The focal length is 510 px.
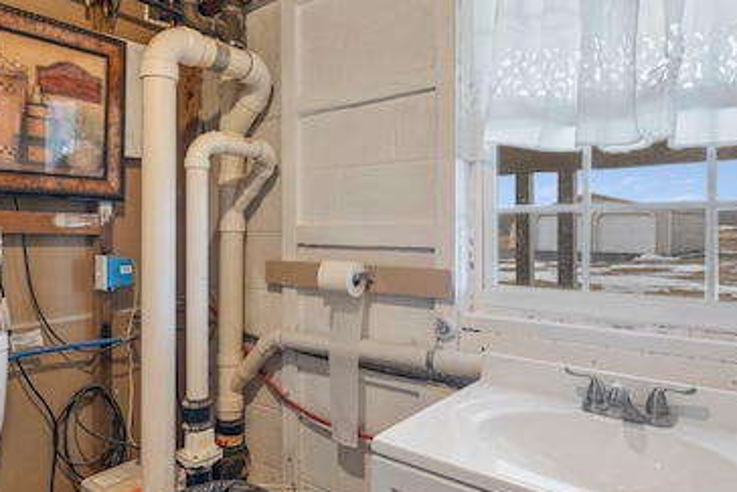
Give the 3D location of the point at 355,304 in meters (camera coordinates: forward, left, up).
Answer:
(1.66, 0.05, -0.18)

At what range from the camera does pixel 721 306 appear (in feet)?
3.99

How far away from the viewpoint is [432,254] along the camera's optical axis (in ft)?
5.07

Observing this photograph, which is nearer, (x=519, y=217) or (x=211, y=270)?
(x=519, y=217)

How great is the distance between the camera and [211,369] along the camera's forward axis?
2.14 meters

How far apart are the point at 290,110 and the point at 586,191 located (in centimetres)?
102

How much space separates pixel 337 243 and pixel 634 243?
2.86ft

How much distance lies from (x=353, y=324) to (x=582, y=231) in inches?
28.4

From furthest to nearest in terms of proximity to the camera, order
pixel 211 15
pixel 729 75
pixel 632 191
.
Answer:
pixel 211 15 → pixel 632 191 → pixel 729 75

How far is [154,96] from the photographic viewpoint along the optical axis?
5.17 ft

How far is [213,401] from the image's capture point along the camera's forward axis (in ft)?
6.83

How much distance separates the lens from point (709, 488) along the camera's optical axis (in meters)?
1.03

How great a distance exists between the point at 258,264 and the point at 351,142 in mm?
641

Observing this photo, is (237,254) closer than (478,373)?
No

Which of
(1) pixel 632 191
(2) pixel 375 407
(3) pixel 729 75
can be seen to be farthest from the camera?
(2) pixel 375 407

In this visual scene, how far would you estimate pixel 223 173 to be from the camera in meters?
1.94

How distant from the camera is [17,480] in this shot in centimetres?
169

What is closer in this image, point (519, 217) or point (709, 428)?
point (709, 428)

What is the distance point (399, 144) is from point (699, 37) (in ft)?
2.54

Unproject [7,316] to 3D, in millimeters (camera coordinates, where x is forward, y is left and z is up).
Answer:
(1579, 1168, -226)

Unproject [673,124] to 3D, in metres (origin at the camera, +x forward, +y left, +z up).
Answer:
(1.16, -0.66, 0.27)

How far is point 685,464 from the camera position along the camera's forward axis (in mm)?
1083

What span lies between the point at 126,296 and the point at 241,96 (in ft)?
2.98
